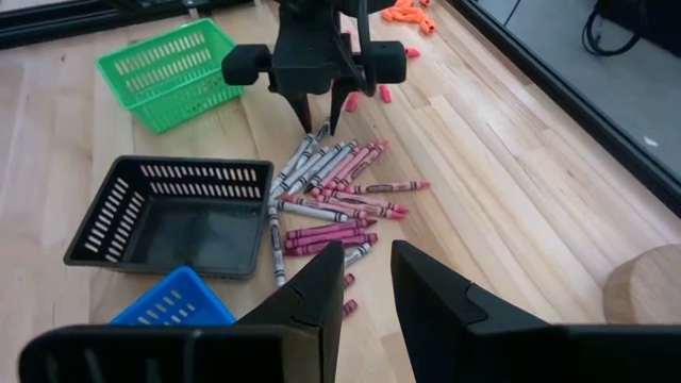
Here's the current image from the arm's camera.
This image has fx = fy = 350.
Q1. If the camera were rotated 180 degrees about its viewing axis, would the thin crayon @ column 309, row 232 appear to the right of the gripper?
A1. yes

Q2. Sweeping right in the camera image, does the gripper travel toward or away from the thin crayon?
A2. away from

